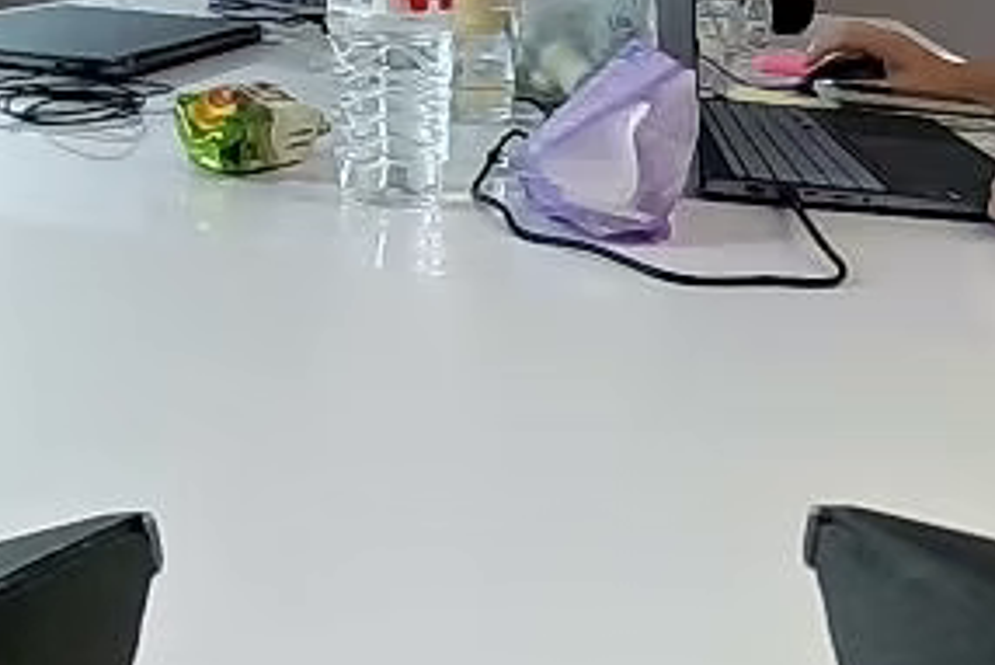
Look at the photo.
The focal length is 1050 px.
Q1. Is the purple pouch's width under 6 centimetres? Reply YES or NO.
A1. NO

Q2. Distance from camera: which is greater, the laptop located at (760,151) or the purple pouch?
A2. That would be the laptop.

